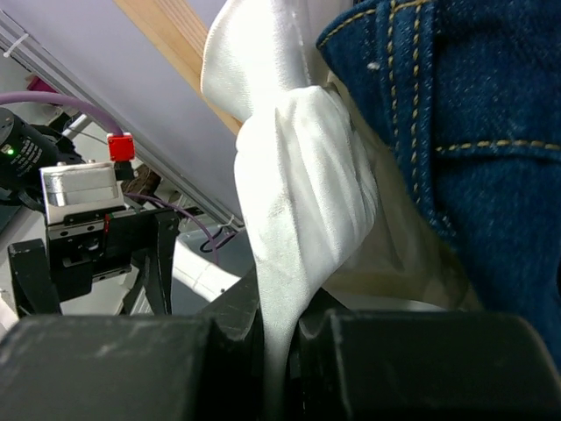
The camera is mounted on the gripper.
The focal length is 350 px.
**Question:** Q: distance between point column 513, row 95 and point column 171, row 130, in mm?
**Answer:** 642 mm

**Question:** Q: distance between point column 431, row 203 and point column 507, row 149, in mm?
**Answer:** 21 mm

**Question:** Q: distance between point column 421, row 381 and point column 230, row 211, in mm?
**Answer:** 818 mm

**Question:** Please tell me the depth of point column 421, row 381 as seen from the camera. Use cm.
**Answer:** 2.9 cm

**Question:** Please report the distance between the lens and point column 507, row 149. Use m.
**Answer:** 0.069 m

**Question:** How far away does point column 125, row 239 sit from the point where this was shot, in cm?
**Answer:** 31.6 cm

